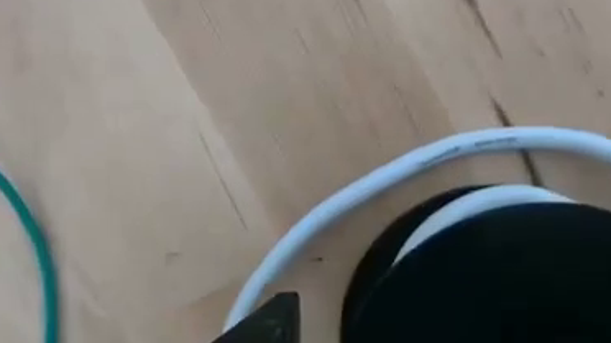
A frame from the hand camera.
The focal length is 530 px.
From the end effector fingertips to the small black spool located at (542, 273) it is 0.035 m.
